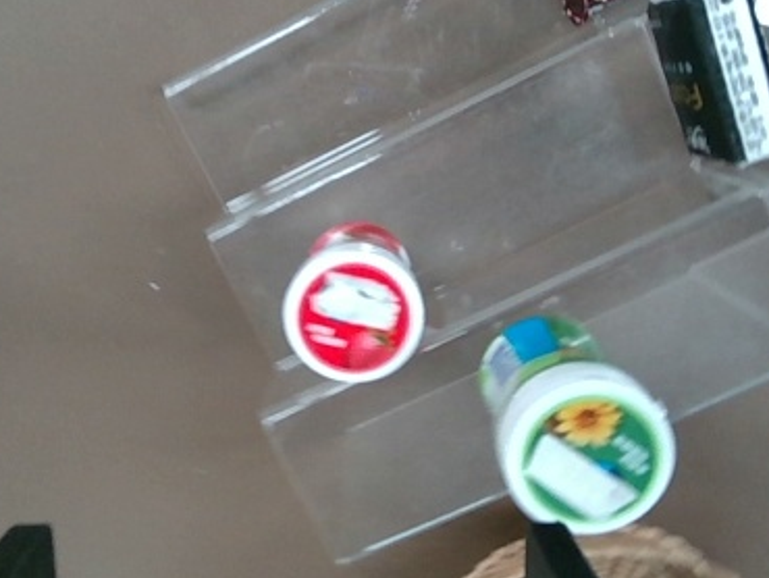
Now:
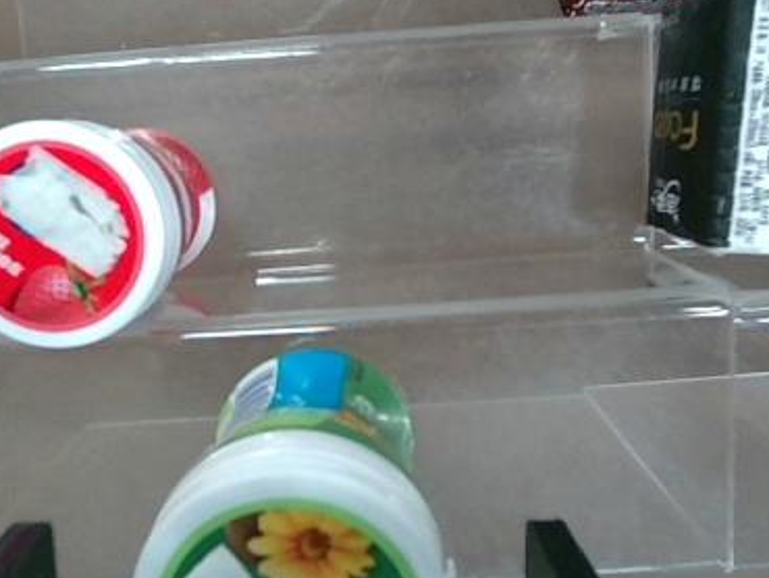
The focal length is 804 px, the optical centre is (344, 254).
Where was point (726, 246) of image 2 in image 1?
[745, 161]
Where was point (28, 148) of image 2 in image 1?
[324, 274]
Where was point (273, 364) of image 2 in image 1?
[502, 339]
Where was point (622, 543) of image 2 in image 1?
[752, 364]
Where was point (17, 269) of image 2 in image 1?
[343, 343]
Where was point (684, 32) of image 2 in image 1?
[668, 34]
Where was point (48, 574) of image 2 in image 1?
on the gripper
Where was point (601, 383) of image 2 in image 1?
[700, 273]
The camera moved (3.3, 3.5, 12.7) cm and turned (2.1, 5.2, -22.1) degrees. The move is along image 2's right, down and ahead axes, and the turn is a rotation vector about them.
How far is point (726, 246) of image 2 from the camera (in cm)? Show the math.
Same point in image 1: (745, 161)
Lens distortion: small
Without the rotation = (745, 161) rotated by (-2.1, -5.2, 22.1) degrees = (659, 331)
Shift in y = 331 - 246 = 85 px
Pixels from centre = 331 - 254 = 77 px
Depth = (focal length * move down - pixels from centre * move ahead) / shift = (804 * 3.5 - 77 * 12.7) / 85 = (2814 - 977.9) / 85 = 1836.1 / 85 = 21.6 cm
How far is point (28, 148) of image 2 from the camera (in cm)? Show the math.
Same point in image 1: (324, 274)
Lens distortion: small
Without the rotation = (324, 274) rotated by (-2.1, -5.2, 22.1) degrees = (241, 280)
Shift in x = 241 - 28 = 213 px
Pixels from centre = 241 - 344 = -103 px
Depth = (focal length * move right - pixels from centre * move ahead) / shift = (804 * 3.3 - (-103) * 12.7) / 213 = (2653.2 - (-1308.1)) / 213 = 3961.3 / 213 = 18.6 cm
